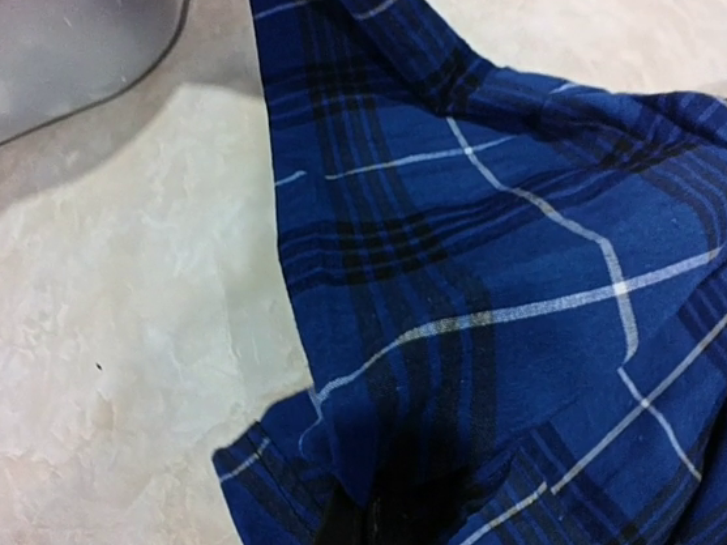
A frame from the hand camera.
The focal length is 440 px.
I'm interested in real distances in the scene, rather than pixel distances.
- Give me the direct distance from pixel (68, 98) to pixel (114, 411).
- 19.7 centimetres
- Give me the direct distance from pixel (54, 441) to pixel (552, 52).
- 37.5 centimetres
- Give me the direct distance from pixel (543, 543) to pixel (676, 73).
- 29.4 centimetres
- Which sits in front relative to the camera, pixel (68, 98) or pixel (543, 543)?
- Pixel (543, 543)
- Is pixel (54, 441) nearer than 9 centimetres to the camera or not? Return a boolean.
- False
- Pixel (552, 52): less than 10 centimetres from camera? Return a boolean.
- False
